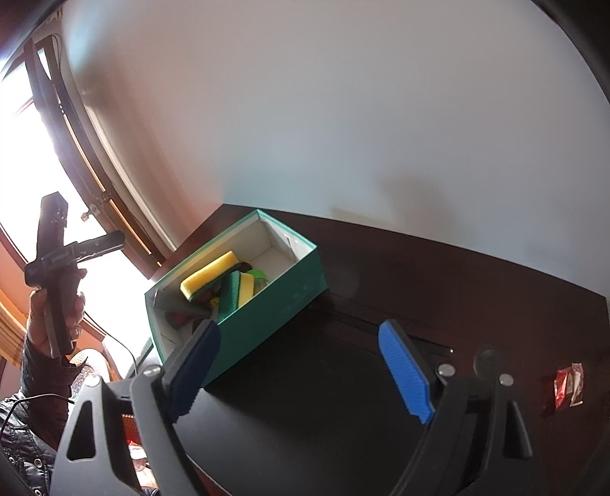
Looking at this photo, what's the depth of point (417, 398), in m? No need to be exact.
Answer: about 0.07 metres
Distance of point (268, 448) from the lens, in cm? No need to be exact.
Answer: about 24 centimetres
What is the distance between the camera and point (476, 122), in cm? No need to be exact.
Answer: about 23 centimetres
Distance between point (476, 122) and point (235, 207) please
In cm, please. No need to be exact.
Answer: about 66 centimetres
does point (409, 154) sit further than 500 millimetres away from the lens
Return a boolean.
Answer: false
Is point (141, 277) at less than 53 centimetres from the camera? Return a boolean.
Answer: false
